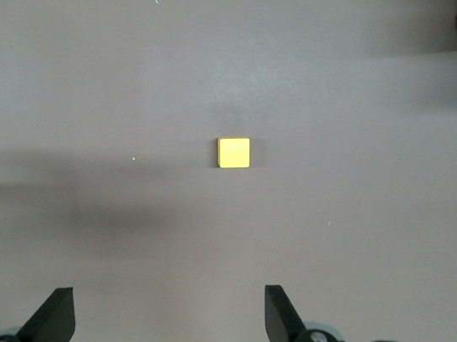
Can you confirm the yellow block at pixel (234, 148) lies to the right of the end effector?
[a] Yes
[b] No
[a]
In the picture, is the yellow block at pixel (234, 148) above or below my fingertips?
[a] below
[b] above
[b]
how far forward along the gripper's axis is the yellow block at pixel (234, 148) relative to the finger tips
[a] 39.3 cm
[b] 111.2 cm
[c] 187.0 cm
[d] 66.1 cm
[a]
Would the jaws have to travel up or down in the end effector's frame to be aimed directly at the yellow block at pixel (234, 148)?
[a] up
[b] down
[a]
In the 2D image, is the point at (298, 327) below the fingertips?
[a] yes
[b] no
[a]
